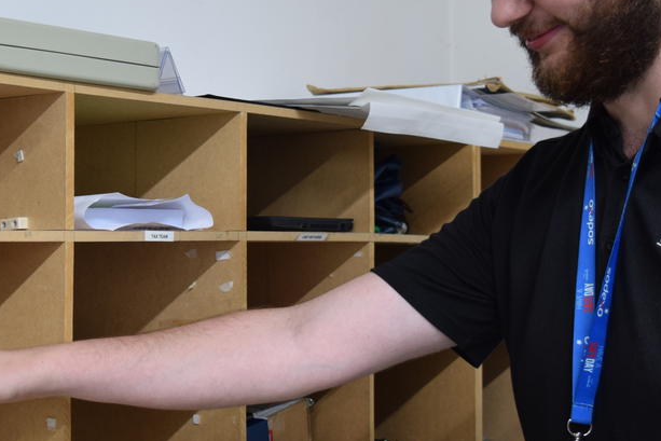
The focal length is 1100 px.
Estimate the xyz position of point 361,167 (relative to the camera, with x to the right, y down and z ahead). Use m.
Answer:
(0.07, -0.12, 2.54)

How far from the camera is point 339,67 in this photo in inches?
132

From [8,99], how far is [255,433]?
0.91 metres

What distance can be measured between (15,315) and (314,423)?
1014 mm

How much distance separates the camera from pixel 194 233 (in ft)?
6.64

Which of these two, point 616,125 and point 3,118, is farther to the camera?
point 3,118

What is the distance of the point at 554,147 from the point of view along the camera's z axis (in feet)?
5.28

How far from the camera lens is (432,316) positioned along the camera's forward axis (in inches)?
63.4

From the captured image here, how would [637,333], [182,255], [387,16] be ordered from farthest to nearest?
[387,16]
[182,255]
[637,333]

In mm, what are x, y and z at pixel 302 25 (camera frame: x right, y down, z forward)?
(-82, -568, 3204)

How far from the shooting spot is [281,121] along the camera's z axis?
91.5 inches

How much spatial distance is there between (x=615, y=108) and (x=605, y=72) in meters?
0.08

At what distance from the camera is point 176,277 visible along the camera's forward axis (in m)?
2.20

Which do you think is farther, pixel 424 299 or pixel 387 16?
pixel 387 16

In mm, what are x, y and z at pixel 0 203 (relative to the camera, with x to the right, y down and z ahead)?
(-565, -29, 1852)

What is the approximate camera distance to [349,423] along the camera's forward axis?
2.60 metres

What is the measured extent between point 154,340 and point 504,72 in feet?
8.07

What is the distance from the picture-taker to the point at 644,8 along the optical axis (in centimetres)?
131

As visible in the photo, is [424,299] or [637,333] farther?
[424,299]

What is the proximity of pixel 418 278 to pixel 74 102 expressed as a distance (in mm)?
697

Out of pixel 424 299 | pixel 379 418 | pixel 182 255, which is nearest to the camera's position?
pixel 424 299

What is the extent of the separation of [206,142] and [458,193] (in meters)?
0.90

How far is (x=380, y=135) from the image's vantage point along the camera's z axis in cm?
276
